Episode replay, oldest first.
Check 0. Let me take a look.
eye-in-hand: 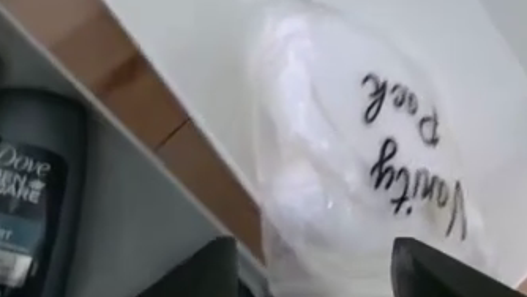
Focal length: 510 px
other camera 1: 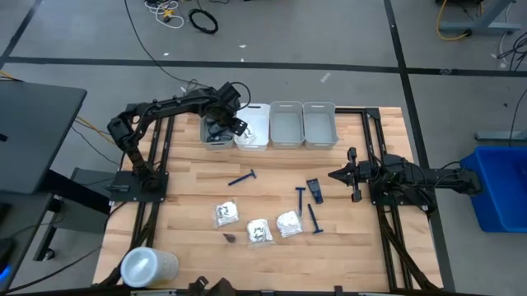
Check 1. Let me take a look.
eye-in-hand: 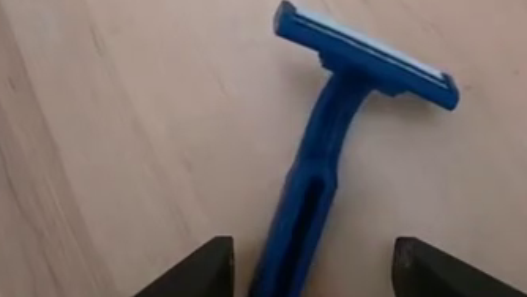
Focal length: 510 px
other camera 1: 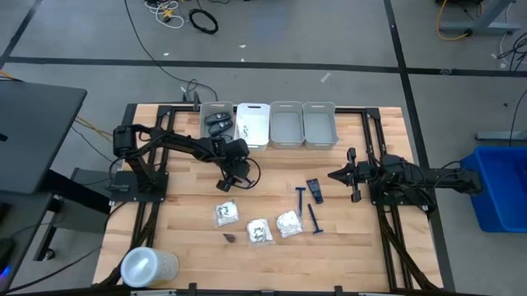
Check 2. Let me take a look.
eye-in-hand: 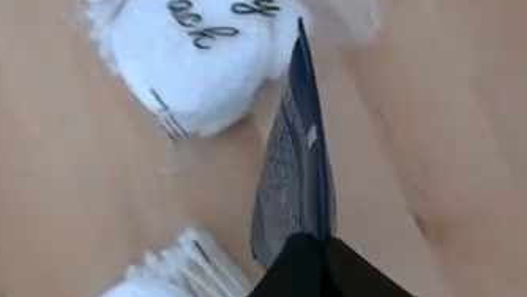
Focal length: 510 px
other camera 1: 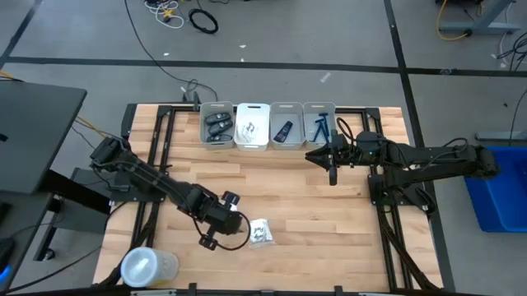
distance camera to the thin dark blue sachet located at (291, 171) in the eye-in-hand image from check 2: 12 cm.
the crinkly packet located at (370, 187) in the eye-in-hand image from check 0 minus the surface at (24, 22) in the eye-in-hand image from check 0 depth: -6 cm.
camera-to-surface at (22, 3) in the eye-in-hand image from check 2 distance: 23 cm.
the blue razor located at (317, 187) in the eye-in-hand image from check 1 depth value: 11 cm.
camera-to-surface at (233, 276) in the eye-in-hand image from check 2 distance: 21 cm.
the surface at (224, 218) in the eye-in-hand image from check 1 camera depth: 11 cm.
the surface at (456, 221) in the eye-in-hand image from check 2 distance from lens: 22 cm.
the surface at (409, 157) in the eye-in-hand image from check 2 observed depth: 22 cm.
